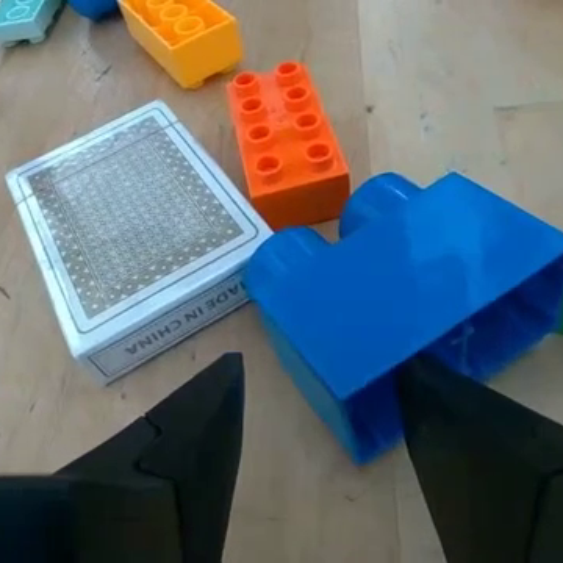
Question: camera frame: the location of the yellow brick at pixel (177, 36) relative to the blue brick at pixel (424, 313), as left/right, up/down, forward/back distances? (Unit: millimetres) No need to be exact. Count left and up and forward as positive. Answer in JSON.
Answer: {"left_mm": 75, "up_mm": 118, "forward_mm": 117}

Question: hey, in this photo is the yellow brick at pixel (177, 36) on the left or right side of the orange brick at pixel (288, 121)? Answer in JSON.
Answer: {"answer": "left"}

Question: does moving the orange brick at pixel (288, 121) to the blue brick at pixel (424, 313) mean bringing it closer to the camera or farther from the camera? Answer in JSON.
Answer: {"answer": "closer"}

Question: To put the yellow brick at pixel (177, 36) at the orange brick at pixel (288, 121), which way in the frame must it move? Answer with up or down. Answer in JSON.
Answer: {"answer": "down"}

